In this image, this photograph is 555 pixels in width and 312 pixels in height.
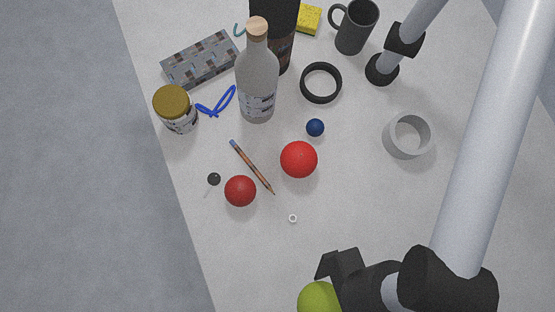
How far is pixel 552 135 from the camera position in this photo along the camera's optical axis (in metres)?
0.775

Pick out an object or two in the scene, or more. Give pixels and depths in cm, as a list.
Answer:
- mug (351, 31): 70.9 cm
- key (212, 181): 70.5 cm

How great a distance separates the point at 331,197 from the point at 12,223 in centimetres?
125.6

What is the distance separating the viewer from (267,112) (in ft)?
2.269

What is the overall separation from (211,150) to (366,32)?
0.404m

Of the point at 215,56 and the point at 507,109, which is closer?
the point at 507,109

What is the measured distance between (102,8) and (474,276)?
1716 millimetres

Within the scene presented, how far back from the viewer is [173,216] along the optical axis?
1.321m

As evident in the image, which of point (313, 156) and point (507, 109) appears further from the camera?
point (313, 156)

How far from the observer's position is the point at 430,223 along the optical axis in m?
0.714

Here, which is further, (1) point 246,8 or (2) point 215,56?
(1) point 246,8

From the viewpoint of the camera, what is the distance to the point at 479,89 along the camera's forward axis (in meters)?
0.287

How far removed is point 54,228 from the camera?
1.287m

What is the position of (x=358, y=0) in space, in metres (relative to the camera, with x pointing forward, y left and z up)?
(0.702, -0.167, 0.320)

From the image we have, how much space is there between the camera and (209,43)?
0.745 meters

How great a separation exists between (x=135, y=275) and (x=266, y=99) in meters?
0.981

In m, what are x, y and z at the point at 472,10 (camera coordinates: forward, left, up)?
(0.841, -0.479, 0.359)

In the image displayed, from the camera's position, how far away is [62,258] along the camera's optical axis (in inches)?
49.77
